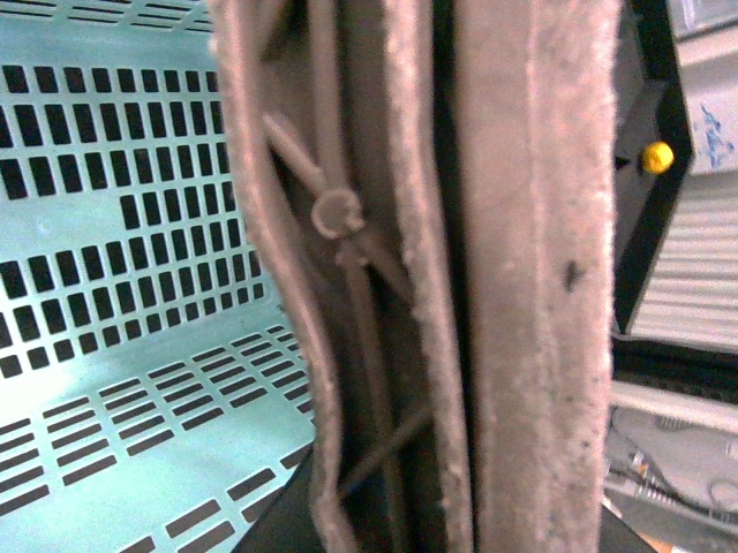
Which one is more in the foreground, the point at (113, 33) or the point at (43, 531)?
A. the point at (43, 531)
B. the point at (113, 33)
A
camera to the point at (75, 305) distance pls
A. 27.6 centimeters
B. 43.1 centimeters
A
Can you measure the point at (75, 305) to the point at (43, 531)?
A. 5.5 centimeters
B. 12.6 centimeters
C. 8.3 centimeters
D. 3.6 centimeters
B
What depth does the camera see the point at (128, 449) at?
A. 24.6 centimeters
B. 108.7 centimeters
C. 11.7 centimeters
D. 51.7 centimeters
A
